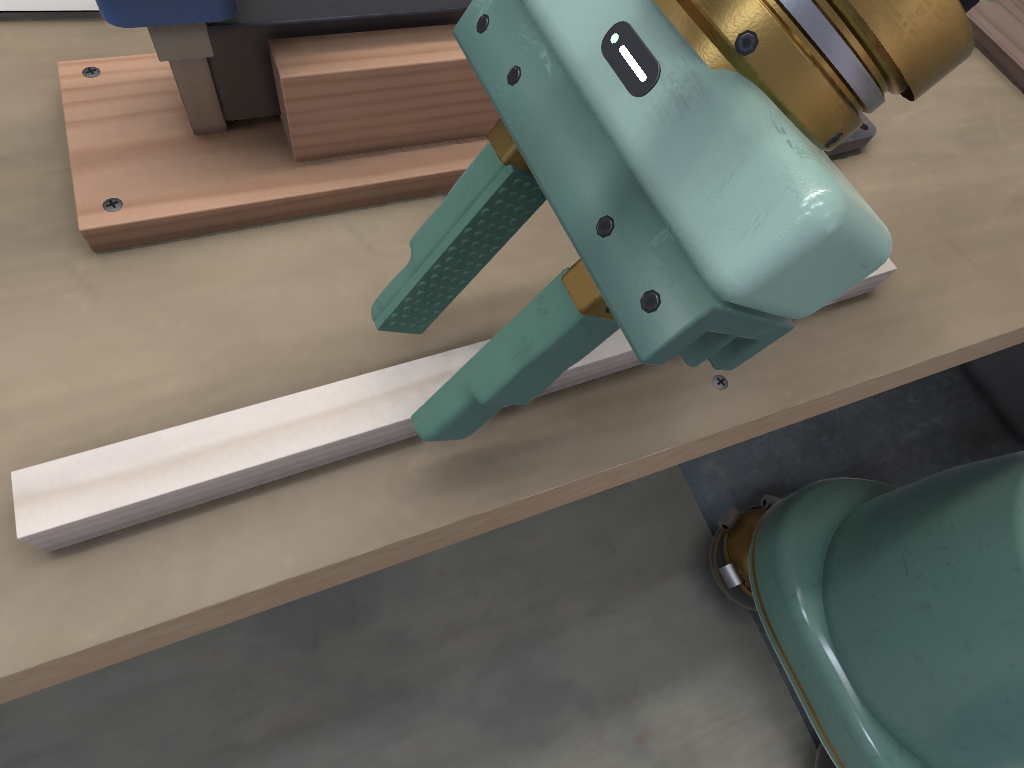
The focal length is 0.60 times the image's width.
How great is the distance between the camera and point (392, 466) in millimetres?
229

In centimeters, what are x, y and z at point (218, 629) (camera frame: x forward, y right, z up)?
(91.7, -43.1, -36.0)

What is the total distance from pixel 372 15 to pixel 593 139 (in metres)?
0.165

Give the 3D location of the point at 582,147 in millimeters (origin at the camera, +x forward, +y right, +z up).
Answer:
(141, 16, 53)

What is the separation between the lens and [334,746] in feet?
2.861

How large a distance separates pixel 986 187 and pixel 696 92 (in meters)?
0.350

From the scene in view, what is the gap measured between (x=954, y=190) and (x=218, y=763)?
102.1 cm

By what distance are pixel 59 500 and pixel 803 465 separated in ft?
4.107

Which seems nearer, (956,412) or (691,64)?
(691,64)

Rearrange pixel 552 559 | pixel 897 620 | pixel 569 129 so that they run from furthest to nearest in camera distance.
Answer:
pixel 552 559
pixel 897 620
pixel 569 129

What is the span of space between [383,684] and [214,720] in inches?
9.06

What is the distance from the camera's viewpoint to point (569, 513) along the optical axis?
3.568ft

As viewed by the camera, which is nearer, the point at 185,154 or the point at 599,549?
the point at 185,154

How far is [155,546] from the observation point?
0.667 feet

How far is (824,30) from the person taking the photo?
0.111 metres

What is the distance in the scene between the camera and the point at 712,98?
11.9 cm

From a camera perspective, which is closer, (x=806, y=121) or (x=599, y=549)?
(x=806, y=121)

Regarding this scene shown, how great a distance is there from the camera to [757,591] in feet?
2.907

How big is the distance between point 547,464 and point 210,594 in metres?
0.122

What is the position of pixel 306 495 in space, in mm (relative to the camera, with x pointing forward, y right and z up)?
(219, -72, -39)

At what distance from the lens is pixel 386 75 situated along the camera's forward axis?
0.822 feet

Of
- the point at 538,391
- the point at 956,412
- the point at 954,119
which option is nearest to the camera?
the point at 538,391

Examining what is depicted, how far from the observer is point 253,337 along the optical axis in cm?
24.4
